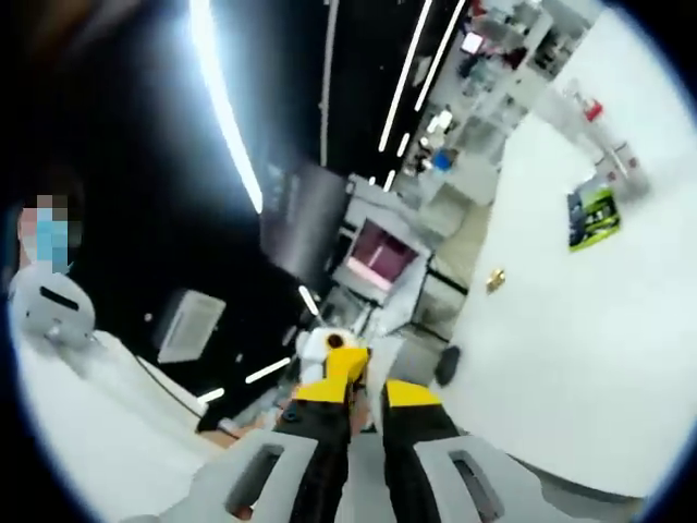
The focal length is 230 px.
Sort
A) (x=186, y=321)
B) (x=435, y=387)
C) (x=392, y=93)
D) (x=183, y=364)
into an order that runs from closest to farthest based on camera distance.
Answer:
(x=435, y=387) < (x=186, y=321) < (x=183, y=364) < (x=392, y=93)

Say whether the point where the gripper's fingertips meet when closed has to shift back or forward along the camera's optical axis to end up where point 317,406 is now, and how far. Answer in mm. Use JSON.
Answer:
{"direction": "back", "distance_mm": 54}

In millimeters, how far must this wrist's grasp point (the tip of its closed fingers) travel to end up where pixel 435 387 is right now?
442

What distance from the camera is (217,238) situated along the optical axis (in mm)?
2286

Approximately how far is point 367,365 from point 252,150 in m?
2.63

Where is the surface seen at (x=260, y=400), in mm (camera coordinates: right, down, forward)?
(-2401, 3008, 4460)

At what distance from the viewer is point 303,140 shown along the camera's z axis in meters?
2.70

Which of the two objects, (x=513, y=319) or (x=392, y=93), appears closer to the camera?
(x=513, y=319)

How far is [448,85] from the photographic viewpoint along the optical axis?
3.71m

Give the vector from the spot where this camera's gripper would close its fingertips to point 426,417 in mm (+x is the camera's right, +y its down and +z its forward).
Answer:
(12, -3, -58)

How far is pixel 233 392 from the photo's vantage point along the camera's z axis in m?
3.92

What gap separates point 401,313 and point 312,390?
63.4cm

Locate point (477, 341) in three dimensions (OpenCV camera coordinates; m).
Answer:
(0.240, 0.144, 0.427)

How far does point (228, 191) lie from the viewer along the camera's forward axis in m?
2.08

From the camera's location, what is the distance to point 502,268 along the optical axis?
47.5 centimetres

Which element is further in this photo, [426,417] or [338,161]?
[338,161]

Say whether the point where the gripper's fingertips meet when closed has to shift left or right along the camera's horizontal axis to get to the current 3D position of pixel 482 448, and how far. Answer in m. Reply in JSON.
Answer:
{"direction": "right", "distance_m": 0.023}

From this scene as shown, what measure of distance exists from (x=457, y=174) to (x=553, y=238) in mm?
2544

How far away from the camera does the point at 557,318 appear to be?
0.24m

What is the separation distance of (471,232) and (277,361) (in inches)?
193.62

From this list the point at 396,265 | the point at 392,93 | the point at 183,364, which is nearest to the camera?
the point at 396,265

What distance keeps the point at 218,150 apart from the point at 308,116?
1385mm

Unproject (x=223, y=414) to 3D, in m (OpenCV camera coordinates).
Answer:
(-3.004, 3.067, 3.624)

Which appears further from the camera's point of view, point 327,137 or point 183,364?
point 327,137

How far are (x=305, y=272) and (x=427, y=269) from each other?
0.56 m

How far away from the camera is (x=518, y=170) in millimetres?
586

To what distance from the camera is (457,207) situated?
333.2 centimetres
